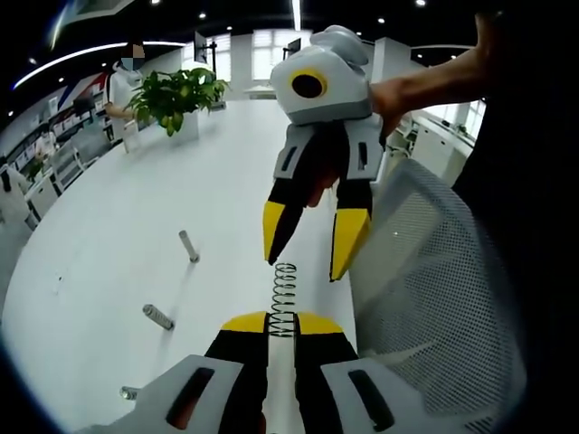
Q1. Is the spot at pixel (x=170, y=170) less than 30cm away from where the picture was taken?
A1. no

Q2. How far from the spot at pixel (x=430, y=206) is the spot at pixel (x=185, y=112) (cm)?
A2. I get 75.3cm.

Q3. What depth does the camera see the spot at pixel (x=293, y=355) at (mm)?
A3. Around 177mm.

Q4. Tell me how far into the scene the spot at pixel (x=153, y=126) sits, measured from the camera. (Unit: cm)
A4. The camera is 100.1cm from the spot at pixel (x=153, y=126).

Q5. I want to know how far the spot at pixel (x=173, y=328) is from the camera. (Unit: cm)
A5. Somewhere near 18.5cm.

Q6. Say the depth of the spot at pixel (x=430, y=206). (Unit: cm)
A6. The depth is 19.1cm.

